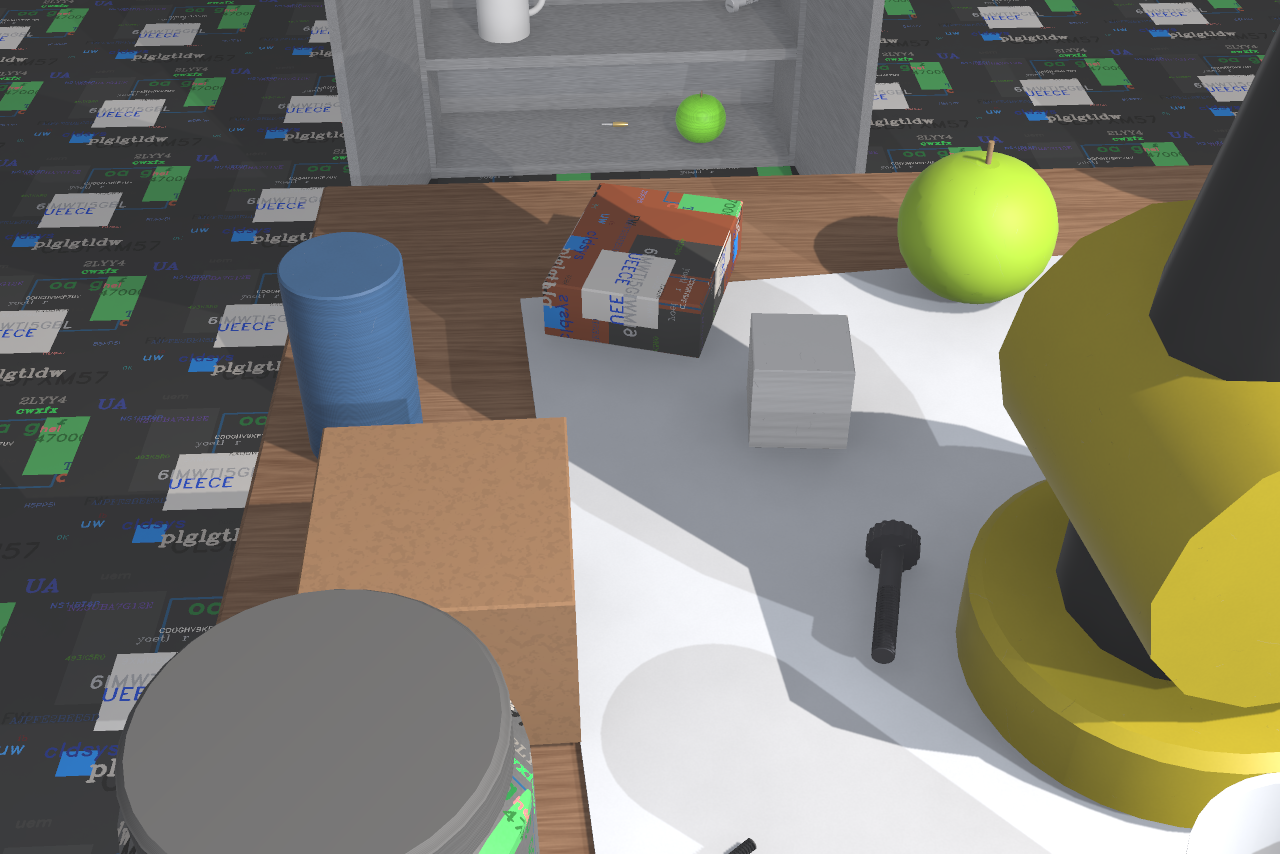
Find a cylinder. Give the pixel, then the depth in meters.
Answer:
[350, 332], 0.509 meters

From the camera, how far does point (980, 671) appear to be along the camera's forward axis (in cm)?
44.8

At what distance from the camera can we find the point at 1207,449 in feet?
1.165

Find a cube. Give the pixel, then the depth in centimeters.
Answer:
(799, 381), 53.7 centimeters

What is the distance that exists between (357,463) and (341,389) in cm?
7.7

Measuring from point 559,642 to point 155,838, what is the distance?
0.528ft

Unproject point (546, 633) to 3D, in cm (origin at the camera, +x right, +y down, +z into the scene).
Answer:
(-2.7, 6.1, 41.4)

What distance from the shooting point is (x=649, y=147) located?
2.163 metres

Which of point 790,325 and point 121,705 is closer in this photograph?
point 790,325

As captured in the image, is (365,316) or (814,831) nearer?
(814,831)

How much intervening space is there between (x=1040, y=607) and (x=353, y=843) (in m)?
0.252

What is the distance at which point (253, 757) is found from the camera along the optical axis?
0.942ft

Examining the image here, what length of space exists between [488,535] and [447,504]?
0.064 feet

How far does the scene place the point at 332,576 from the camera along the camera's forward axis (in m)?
0.415

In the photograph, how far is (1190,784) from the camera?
0.406 meters

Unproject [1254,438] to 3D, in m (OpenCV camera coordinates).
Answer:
(0.151, 0.003, 0.348)

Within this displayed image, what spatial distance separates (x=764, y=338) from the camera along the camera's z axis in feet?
1.806

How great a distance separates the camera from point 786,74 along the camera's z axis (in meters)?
2.133

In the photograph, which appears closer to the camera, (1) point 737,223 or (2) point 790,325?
(2) point 790,325
